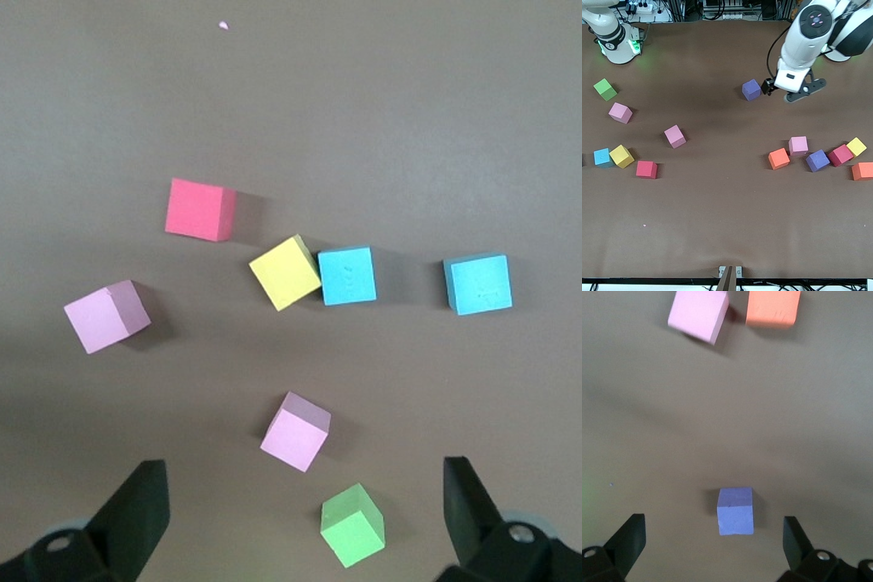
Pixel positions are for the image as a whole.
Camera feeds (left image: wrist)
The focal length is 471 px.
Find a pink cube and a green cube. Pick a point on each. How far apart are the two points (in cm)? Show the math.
Pink cube: at (294, 431), depth ~ 55.7 cm
Green cube: at (351, 524), depth ~ 57.1 cm
Gap in the image plane ~ 13.6 cm
Depth gap = 57.1 - 55.7 = 1.4 cm
Total distance = sqrt(gap in the image plane**2 + depth gap**2) = sqrt(13.6**2 + 1.4**2) = 13.7 cm
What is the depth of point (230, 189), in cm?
57.0
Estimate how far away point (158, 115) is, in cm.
56.0
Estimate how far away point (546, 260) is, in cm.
56.2
